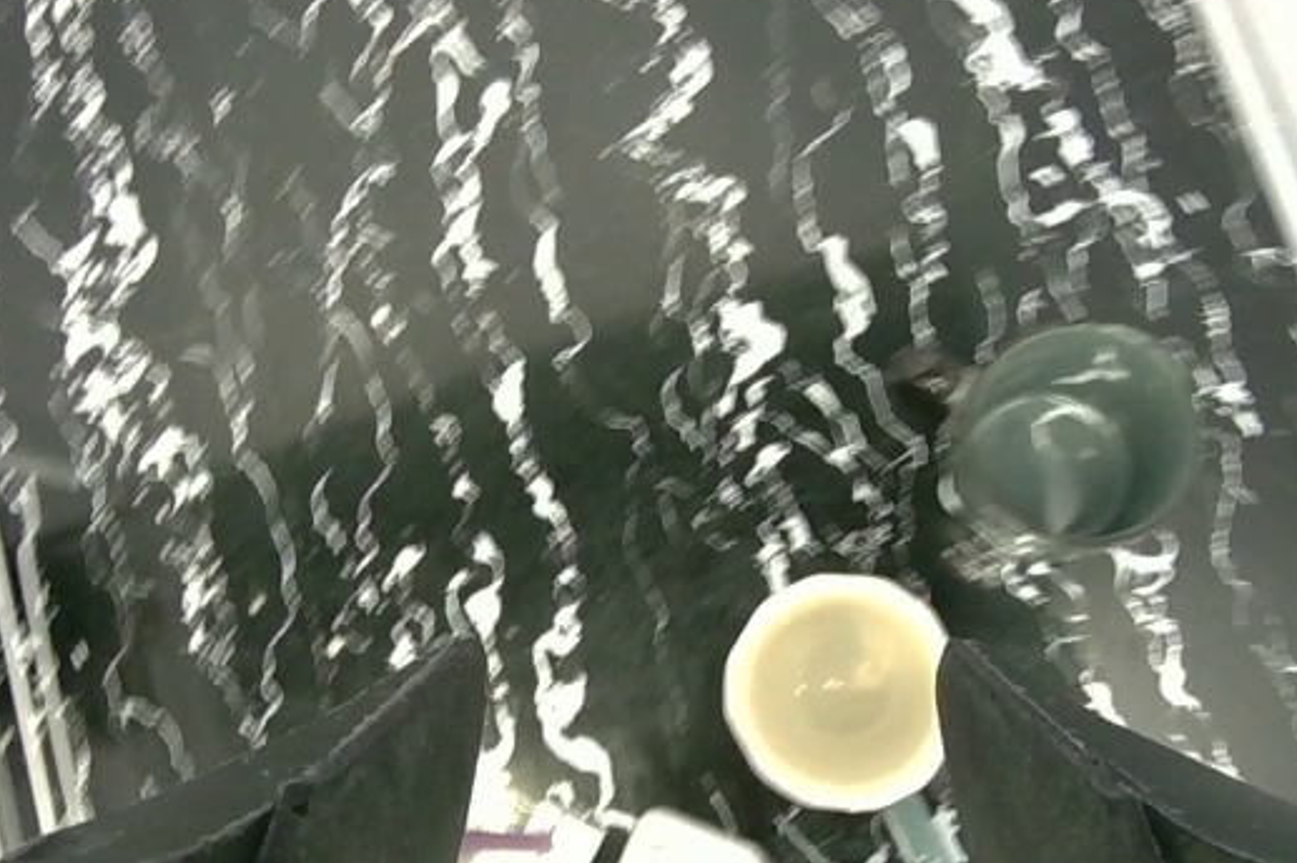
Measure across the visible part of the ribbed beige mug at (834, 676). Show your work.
Actual size ≈ 8.2 cm
Edges: (829, 808), (838, 575)
Size in pixels = sqrt((838 - 829)^2 + (808 - 575)^2) = 233 px
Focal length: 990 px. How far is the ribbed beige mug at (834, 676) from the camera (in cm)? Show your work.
Depth = focal length * actual size / size in pixels = 990 * 8.2 / 233 = 34.8 cm
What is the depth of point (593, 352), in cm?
49.8
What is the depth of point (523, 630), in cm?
48.4
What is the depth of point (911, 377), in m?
0.47
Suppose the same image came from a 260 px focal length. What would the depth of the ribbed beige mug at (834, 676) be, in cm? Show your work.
Depth = focal length * actual size / size in pixels = 260 * 8.2 / 233 = 9.2 cm
